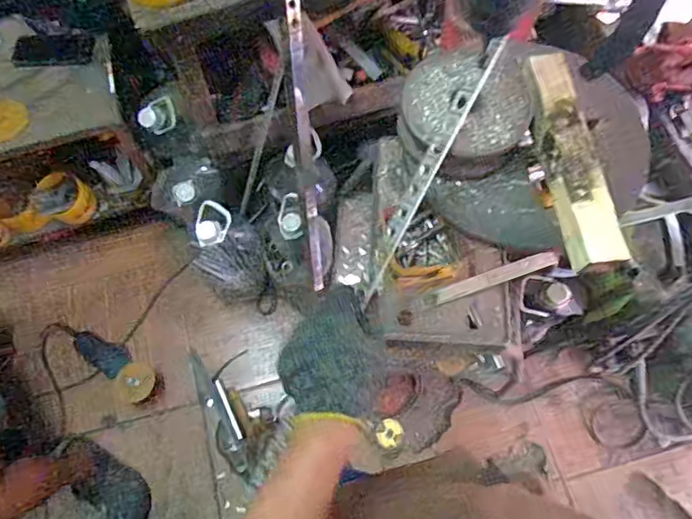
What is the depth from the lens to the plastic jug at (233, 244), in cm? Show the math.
Edges: (227, 207), (227, 301)
Real size across the view ≈ 22.9 cm
Apparent size = 301 − 207 = 94 px
Focal length ≈ 530 px
Distance = focal length × real size / apparent size = 530 × 22.9 / 94 = 129.1 cm
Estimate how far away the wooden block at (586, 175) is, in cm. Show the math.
Edges: (534, 55), (602, 265)
Real size across the view ≈ 21.7 cm
Apparent size = √((602 − 534)² + (265 − 55)²) = 221 px
Distance = focal length × real size / apparent size = 530 × 21.7 / 221 = 52.0 cm
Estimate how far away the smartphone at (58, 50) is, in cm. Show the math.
Edges: (12, 51), (93, 49)
Real size across the view ≈ 18.5 cm
Apparent size = √((93 − 12)² + (51 − 49)²) = 81 px
Distance = focal length × real size / apparent size = 530 × 18.5 / 81 = 121.0 cm
